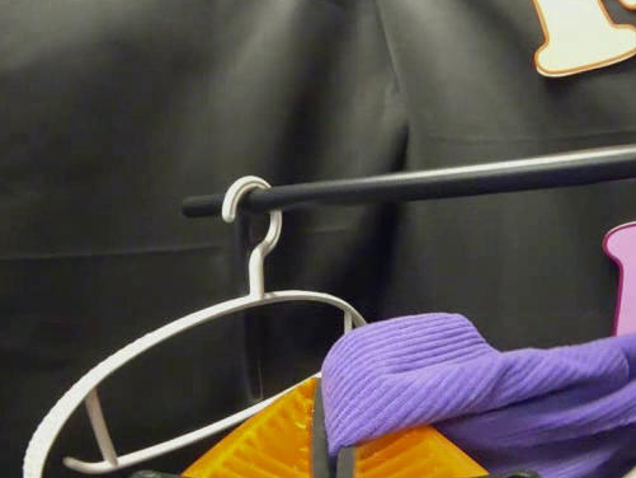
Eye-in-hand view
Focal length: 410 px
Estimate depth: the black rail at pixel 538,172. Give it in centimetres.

16.7

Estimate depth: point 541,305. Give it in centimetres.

49.6

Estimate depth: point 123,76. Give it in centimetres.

35.2

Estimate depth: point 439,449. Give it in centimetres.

9.4

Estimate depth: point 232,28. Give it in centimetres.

45.1

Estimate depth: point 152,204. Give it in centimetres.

36.9

